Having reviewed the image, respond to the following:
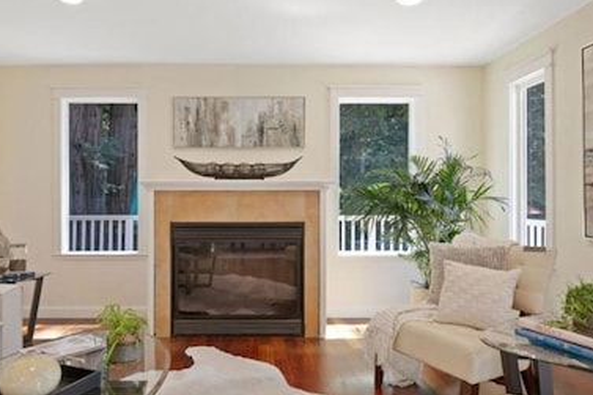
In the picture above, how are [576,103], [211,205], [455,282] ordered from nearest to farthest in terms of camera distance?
[455,282] → [576,103] → [211,205]

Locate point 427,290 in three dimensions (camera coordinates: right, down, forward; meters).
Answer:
(1.06, 0.77, 4.19)

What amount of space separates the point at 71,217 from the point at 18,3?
2316mm

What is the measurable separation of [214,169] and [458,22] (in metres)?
2.29

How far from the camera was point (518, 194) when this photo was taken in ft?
15.2

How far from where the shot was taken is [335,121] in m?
4.96

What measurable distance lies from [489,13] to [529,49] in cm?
82

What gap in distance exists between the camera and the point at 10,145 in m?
4.70

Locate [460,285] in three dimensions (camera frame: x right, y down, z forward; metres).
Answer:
(0.97, 0.53, 3.05)

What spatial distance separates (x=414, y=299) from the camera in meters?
4.34

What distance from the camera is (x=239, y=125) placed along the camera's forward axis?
4.86m

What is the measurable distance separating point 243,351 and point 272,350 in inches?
9.7

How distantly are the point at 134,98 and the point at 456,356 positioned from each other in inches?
147

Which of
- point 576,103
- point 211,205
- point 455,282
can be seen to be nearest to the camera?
point 455,282

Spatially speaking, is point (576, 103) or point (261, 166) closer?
point (576, 103)

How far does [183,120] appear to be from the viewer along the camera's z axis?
4.81 meters

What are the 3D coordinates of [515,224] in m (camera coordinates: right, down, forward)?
(1.95, 0.24, 4.64)

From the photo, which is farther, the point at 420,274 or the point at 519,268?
the point at 420,274

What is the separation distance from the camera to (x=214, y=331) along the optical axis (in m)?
4.32

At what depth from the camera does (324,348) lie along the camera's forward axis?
13.2 ft

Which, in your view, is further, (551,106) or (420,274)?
(420,274)

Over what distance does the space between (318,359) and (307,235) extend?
3.73 ft

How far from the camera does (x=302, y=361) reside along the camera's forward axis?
12.1 ft
